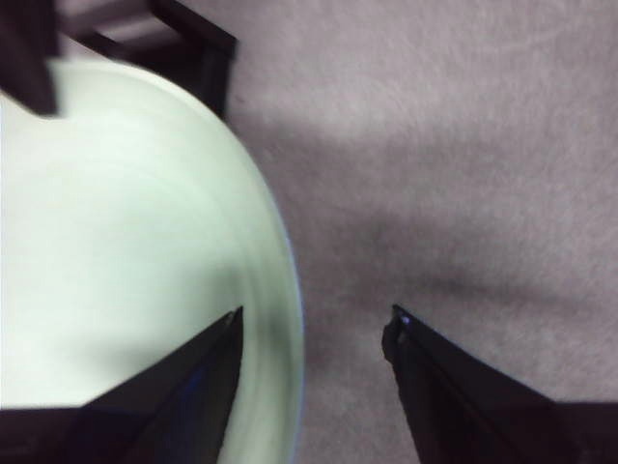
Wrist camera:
Input: If I wanted my jaws lined up with the rack handle at (x=197, y=53), how far would I slide sideways? No need to be exact. Reply in plain English.
Output: The horizontal offset in the image from the tool tip to the rack handle at (x=197, y=53) is 0.09 meters to the left.
Input: How far does the TCP still need to travel forward to reach the level of the rack handle at (x=197, y=53)? No need to be exact. Reply in plain English.
Output: The approach depth from the fingertips to the rack handle at (x=197, y=53) is about 0.24 meters.
Input: In the tool frame, what's the up-or-down component of the offset to the rack handle at (x=197, y=53) from the tool axis? No need to be exact. Reply in plain English.
Output: Aligning the fingers with the rack handle at (x=197, y=53), as seen in the wrist camera, takes a vertical move of 0.08 meters up.
